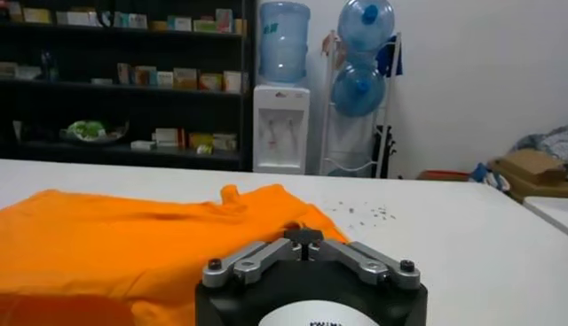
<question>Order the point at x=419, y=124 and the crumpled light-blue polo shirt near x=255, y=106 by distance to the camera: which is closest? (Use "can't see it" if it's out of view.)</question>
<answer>can't see it</answer>
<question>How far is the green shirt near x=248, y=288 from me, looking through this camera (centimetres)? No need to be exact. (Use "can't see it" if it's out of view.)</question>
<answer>can't see it</answer>
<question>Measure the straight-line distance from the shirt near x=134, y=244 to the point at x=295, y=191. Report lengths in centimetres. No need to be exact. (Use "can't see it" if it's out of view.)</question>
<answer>~29 centimeters.</answer>
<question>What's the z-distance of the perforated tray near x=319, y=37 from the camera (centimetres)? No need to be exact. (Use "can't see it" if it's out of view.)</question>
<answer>can't see it</answer>
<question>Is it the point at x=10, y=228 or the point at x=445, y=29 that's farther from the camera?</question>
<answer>The point at x=445, y=29.</answer>
